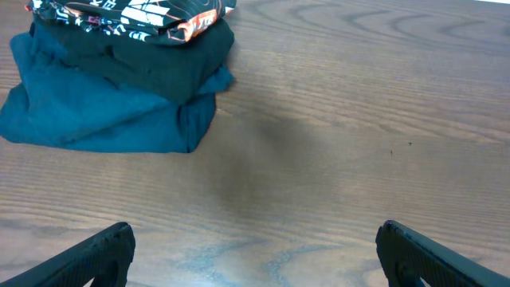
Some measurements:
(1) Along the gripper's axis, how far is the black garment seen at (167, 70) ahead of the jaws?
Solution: 25 cm
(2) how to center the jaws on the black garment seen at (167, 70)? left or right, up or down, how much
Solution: 11 cm to the left, 1 cm up
